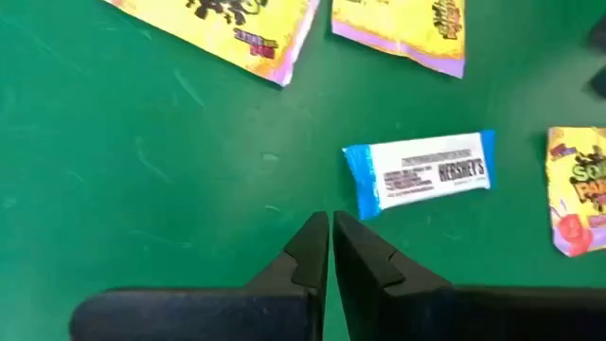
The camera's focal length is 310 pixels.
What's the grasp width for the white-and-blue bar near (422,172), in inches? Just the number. 1.2
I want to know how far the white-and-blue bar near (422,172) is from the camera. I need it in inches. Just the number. 5.8
